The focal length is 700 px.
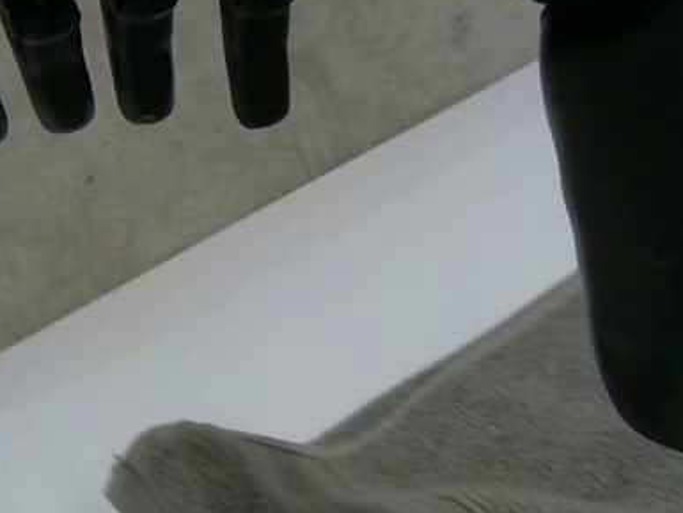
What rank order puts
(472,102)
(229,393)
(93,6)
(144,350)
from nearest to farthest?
(229,393), (144,350), (93,6), (472,102)

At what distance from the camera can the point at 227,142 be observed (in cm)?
67.6

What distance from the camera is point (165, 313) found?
0.54 m

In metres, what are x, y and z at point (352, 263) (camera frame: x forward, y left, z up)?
(0.503, -0.007, -0.006)

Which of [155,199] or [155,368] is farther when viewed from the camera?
[155,199]

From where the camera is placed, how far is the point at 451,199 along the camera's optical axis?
0.55 metres

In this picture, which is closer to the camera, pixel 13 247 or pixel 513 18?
pixel 13 247

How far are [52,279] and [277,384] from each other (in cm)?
32.8

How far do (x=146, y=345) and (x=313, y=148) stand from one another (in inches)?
11.97

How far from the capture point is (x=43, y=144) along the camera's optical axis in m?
0.60

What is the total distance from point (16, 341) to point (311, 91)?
0.37 m

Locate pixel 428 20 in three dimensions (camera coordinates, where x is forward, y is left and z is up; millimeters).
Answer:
(757, -87, 242)

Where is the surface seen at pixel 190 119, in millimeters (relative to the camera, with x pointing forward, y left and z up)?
(656, 142, 127)

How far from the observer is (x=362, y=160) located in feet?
2.36

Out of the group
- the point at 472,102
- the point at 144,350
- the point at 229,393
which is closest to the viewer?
the point at 229,393

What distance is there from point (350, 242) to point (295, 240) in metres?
0.06

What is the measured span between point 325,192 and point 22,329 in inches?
12.18

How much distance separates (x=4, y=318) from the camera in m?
0.60

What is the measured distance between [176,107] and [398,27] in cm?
24.8

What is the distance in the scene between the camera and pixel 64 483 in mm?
367

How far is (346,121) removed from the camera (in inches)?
28.88

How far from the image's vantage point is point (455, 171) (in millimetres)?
598
